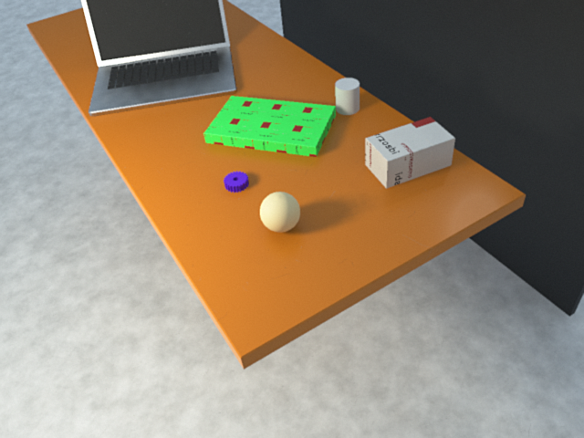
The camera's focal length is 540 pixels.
How much extra depth does the laptop located at column 158, row 53 have over the cylinder located at column 347, row 96? In cm, please.
27.1
How much extra depth does the box located at column 272, row 125 have over the ball located at column 279, row 212? In cm, please.
22.9
How much extra depth does the surface at column 554, row 52 have over the surface at column 197, row 251? In cm, please.
25.4
How much extra depth does the surface at column 172, row 41 have over the surface at column 298, row 311? In cm, please.
58.1
